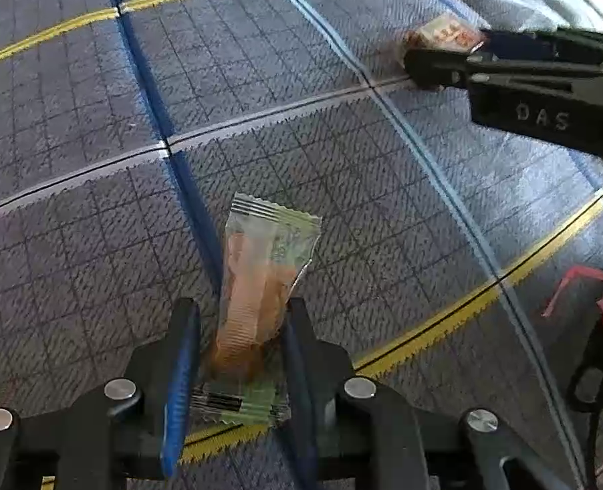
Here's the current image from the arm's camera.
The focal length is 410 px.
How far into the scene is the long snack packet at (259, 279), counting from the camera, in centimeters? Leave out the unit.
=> 11.9
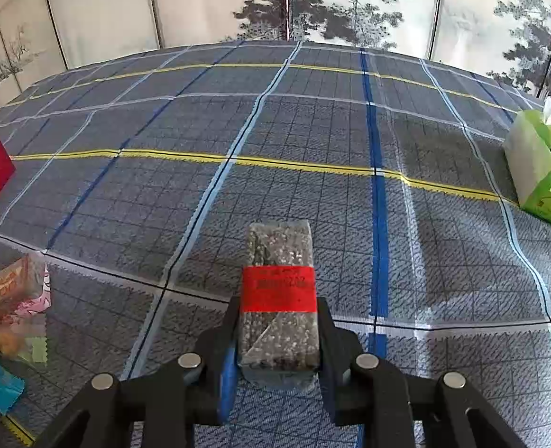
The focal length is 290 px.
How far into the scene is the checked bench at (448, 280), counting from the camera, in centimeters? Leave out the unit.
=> 13.1
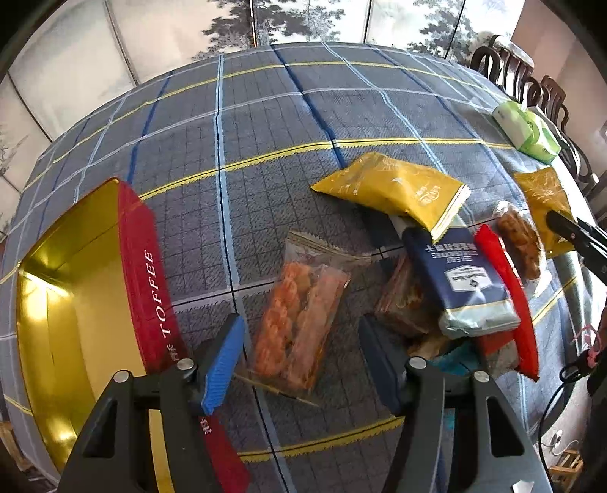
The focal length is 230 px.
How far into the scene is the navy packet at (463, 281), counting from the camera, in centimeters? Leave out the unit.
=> 9.8
